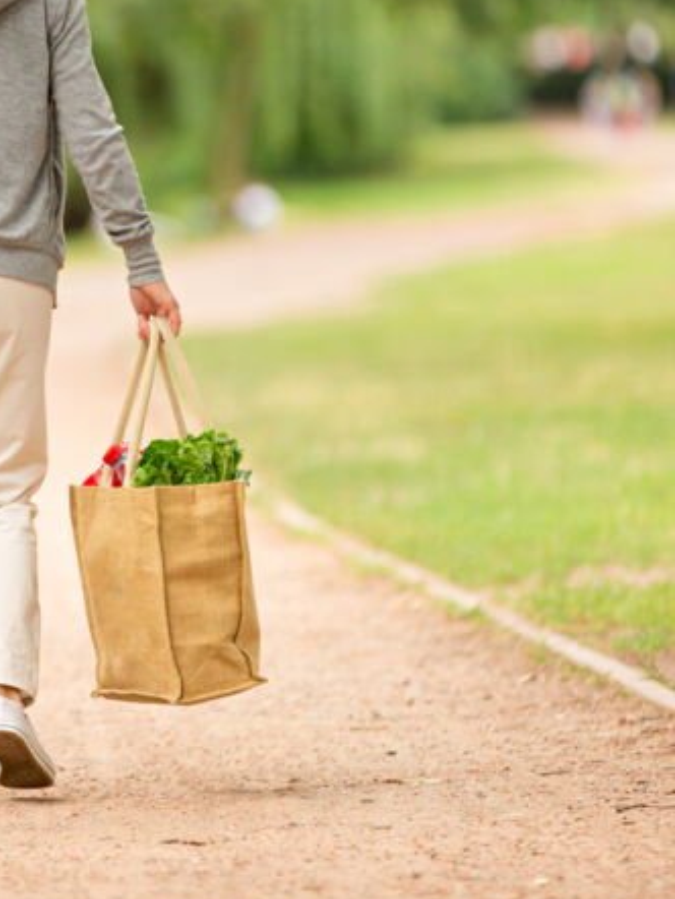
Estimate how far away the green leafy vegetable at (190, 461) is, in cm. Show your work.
Edges: (134, 466), (242, 452)
True size ≈ 21.1 cm
Size in pixels = √((242 − 134)² + (466 − 452)²) = 109 px
Focal length ≈ 4710 px
Depth = focal length × true size ÷ size in pixels = 4710 × 21.1 ÷ 109 = 911.8 cm
